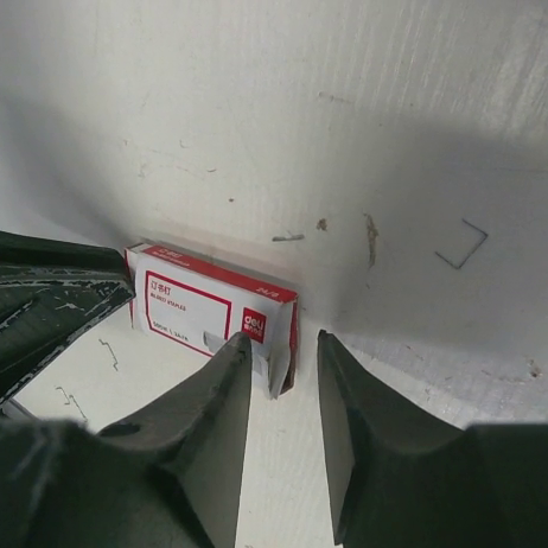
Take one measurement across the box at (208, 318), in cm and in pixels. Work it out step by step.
Physical size ≈ 3.4 cm
Edge pixels: (195, 351), (229, 268)
Size in the image = √((229 - 195)² + (351 - 268)²) = 90 px
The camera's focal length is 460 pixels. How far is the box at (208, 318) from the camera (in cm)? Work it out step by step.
Distance from the camera = focal length · physical size / size in the image = 460 · 3.4 / 90 = 17.4 cm
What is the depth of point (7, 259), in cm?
16.7
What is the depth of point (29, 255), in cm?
17.0
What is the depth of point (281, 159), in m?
0.140
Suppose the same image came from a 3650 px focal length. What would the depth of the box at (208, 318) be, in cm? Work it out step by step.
Distance from the camera = focal length · physical size / size in the image = 3650 · 3.4 / 90 = 137.9 cm
